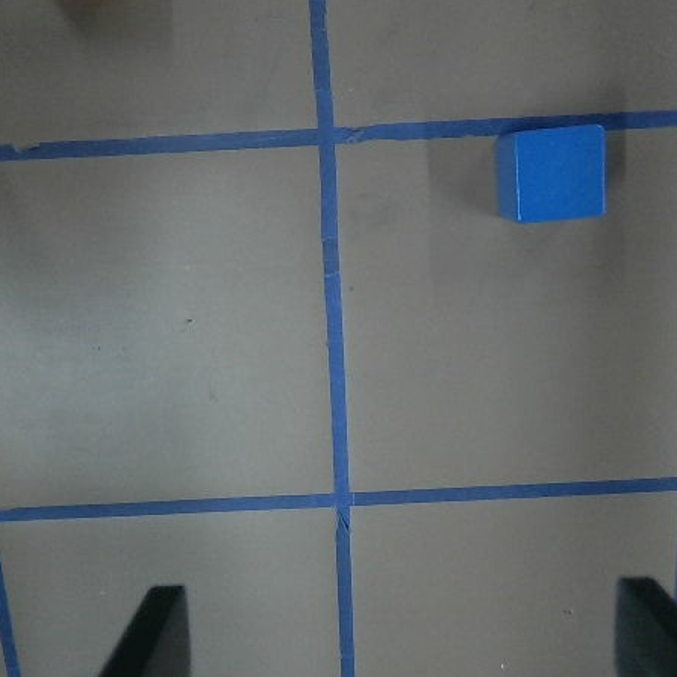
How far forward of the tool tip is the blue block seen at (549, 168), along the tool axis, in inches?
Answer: 9
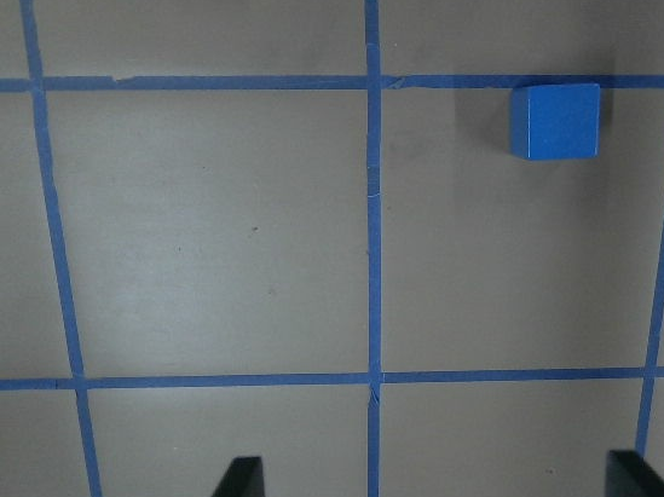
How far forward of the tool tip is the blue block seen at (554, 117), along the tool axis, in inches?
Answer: 9
